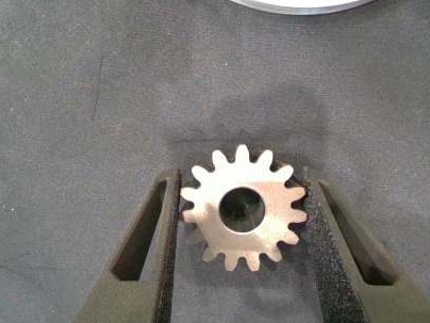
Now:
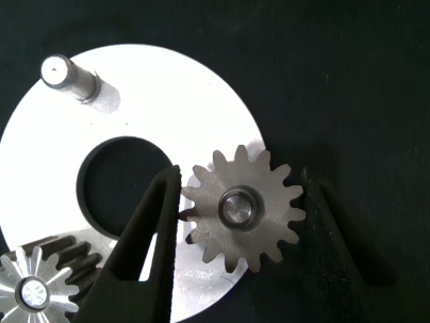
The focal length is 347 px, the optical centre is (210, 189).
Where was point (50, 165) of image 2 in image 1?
out of view
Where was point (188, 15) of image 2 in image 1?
out of view
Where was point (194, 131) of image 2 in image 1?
out of view
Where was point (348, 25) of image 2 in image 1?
out of view
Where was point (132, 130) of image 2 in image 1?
out of view
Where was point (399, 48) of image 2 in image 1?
out of view
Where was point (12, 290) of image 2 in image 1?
out of view
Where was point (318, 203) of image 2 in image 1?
on the gripper
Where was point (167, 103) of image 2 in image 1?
out of view
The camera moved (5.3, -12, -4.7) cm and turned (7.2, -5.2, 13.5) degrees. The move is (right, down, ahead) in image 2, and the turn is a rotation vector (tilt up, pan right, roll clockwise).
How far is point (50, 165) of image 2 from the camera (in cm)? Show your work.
In image 1: out of view, so can't triangulate
Estimated depth ≈ 16.8 cm
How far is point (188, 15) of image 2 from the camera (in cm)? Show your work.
In image 1: out of view, so can't triangulate
Estimated depth ≈ 16.5 cm
